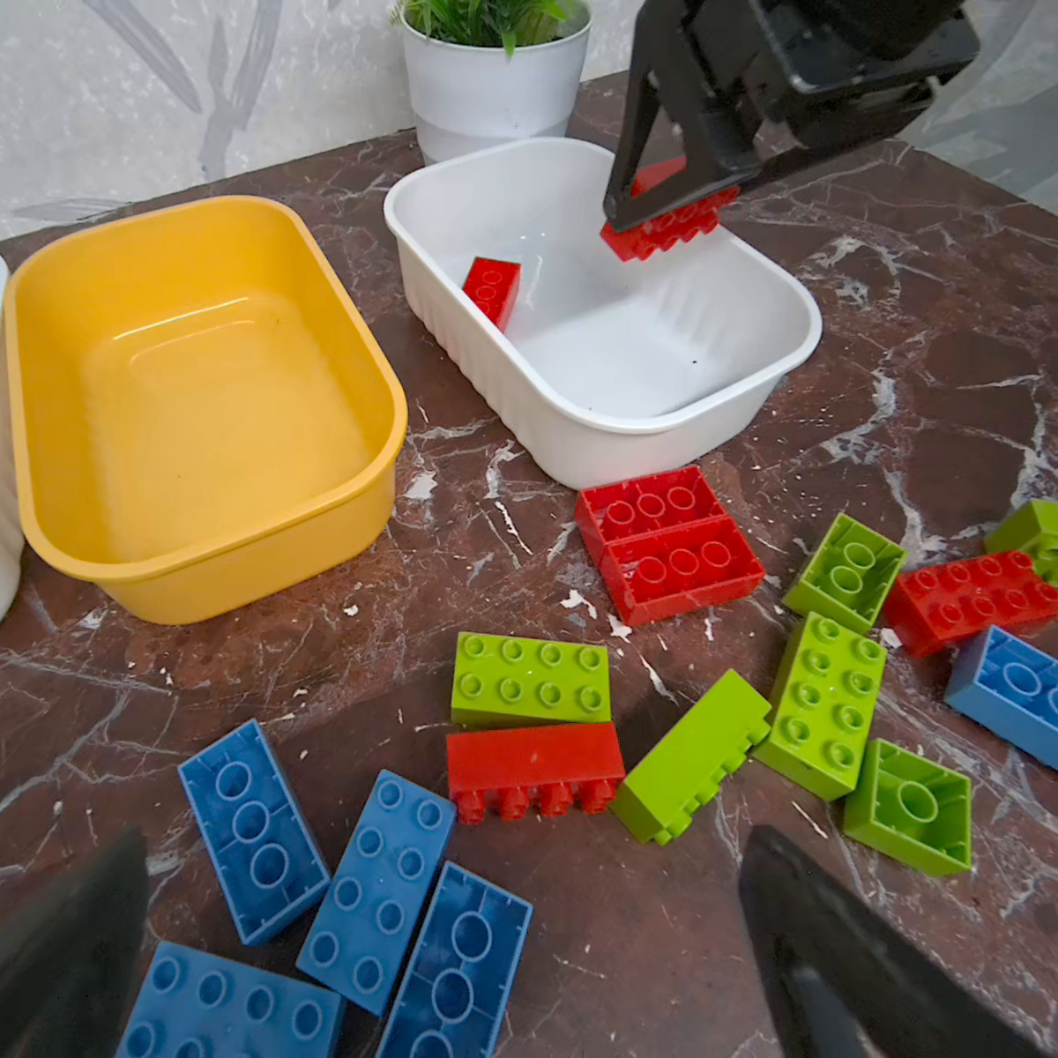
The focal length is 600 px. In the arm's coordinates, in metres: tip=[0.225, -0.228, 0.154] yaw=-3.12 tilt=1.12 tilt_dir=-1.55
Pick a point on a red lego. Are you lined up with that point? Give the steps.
Red lego: pixel (512, 769)
Spot straight below the gripper: (436, 944)
Offset right in the image ≈ 0.028 m
Offset up in the image ≈ 0.048 m
Image right, in the arm's axes = (cos(yaw), sin(yaw)) = (cos(-3.12), sin(-3.12)) = (-1.000, -0.022)
Image up, in the arm's axes = (-sin(yaw), cos(yaw)) = (0.022, -1.000)
Move = offset right × image right + offset up × image up = 0.028 × (-1.000, -0.022) + 0.048 × (0.022, -1.000) = (-0.027, -0.049) m
New position = tip + move = (0.225, -0.228) + (-0.027, -0.049) = (0.198, -0.277) m
Distance to move = √((-0.027)² + (-0.049)²) = 0.056 m
Lined up (within 0.02 m)? 0.056 ≥ 0.02, so no
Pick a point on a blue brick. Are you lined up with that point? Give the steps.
Blue brick: pixel (1018, 692)
Spot straight below the gripper: (436, 944)
Offset right in the image ≈ 0.234 m
Offset up in the image ≈ 0.075 m
Image right, in the arm's axes = (cos(yaw), sin(yaw)) = (cos(-3.12), sin(-3.12)) = (-1.000, -0.022)
Image up, in the arm's axes = (-sin(yaw), cos(yaw)) = (0.022, -1.000)
Move = offset right × image right + offset up × image up = 0.234 × (-1.000, -0.022) + 0.075 × (0.022, -1.000) = (-0.232, -0.080) m
New position = tip + move = (0.225, -0.228) + (-0.232, -0.080) = (-0.007, -0.308) m
Distance to move = √((-0.232)² + (-0.080)²) = 0.245 m
Lined up (within 0.02 m)? 0.245 ≥ 0.02, so no
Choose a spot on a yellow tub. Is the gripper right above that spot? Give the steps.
Yellow tub: pixel (207, 398)
Spot straight below the gripper: (436, 944)
Offset right in the image ≈ -0.136 m
Offset up in the image ≈ 0.260 m
Image right, in the arm's axes = (cos(yaw), sin(yaw)) = (cos(-3.12), sin(-3.12)) = (-1.000, -0.022)
Image up, in the arm's axes = (-sin(yaw), cos(yaw)) = (0.022, -1.000)
Move = offset right × image right + offset up × image up = -0.136 × (-1.000, -0.022) + 0.260 × (0.022, -1.000) = (0.142, -0.257) m
New position = tip + move = (0.225, -0.228) + (0.142, -0.257) = (0.367, -0.485) m
Distance to move = √(0.142² + (-0.257)²) = 0.294 m
Lined up (within 0.02 m)? 0.294 ≥ 0.02, so no
